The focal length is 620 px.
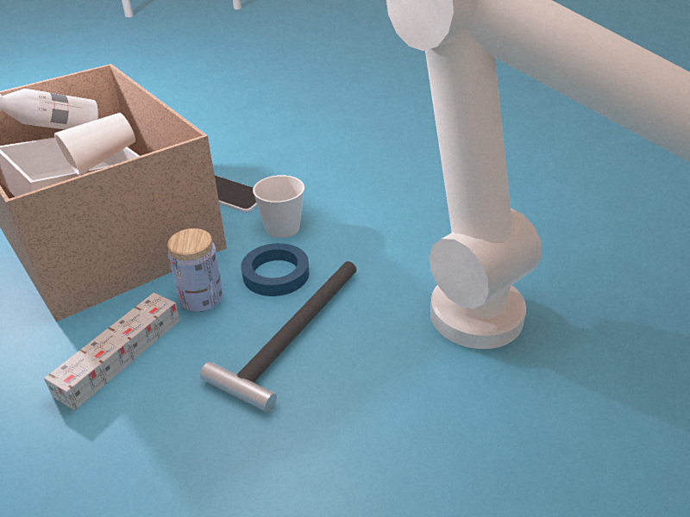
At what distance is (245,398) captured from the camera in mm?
817

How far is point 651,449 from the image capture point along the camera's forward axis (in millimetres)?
763

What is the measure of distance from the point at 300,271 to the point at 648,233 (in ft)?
2.066

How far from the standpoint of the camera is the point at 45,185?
101.1cm

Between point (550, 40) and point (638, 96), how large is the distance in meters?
0.112

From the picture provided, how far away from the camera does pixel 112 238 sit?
3.126ft

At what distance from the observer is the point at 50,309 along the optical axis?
3.130 ft

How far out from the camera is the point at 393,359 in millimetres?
888

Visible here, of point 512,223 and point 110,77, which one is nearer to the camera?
point 512,223

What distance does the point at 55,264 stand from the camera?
3.003 feet

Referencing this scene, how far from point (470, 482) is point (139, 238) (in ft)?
2.003

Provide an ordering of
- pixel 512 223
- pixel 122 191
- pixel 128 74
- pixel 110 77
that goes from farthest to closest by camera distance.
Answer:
pixel 128 74
pixel 110 77
pixel 122 191
pixel 512 223

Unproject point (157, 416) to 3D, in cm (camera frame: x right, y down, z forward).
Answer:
(-24.6, 20.8, 81.6)

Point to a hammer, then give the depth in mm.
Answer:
[274, 347], 878 mm

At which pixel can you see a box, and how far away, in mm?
[111,351], 858 mm

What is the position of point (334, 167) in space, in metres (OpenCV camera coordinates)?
(-0.023, -0.194, 1.325)

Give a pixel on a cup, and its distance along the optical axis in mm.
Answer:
(94, 141), 1000 mm

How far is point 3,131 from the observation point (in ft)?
3.785

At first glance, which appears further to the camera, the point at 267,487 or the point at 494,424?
the point at 494,424

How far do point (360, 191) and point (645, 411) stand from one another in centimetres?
65.7
